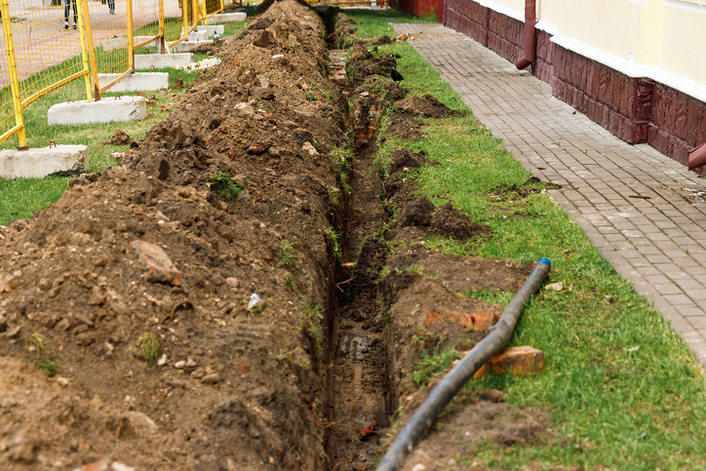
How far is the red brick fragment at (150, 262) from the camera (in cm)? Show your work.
Edge pixels: (138, 239), (172, 285)
Actual size ~ 33.3 cm
Size in the image = sqrt((172 - 138)**2 + (285 - 239)**2) = 57 px
Focal length ~ 700 px
Distance from the camera = focal length * actual size / size in the image = 700 * 33.3 / 57 = 408.9 cm
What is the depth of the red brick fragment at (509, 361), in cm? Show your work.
Edge pixels: (476, 371), (544, 367)
Actual size ~ 36.6 cm
Size in the image = sqrt((544 - 476)**2 + (371 - 367)**2) = 68 px
Distance from the camera = focal length * actual size / size in the image = 700 * 36.6 / 68 = 376.8 cm
